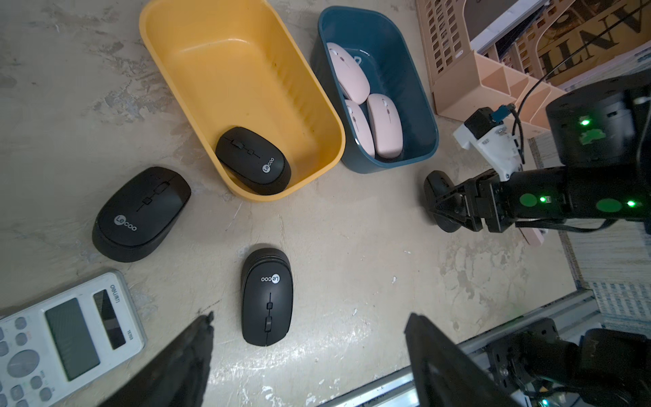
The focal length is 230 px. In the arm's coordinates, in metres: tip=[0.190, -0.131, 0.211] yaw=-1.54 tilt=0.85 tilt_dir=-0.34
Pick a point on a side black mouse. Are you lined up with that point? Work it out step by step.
Side black mouse: pixel (140, 213)
Where the gripper would land, going straight down: (256, 295)
Error right in the picture ≈ -0.117 m
Error up in the picture ≈ 0.074 m
Picture right, in the arm's axes = (cos(yaw), sin(yaw)) = (cos(-1.54), sin(-1.54)) = (0.031, -1.000)
Picture up, in the arm's axes = (-sin(yaw), cos(yaw)) = (1.000, 0.031)
Move = error right × picture right + error up × picture up = -0.117 × (0.031, -1.000) + 0.074 × (1.000, 0.031) = (0.070, 0.119) m
Goal = tip + move = (0.190, -0.131) + (0.070, 0.119) = (0.260, -0.012) m
Length of the move = √(0.070² + 0.119²) = 0.138 m
Lined up (within 0.02 m)? 0.138 ≥ 0.02, so no
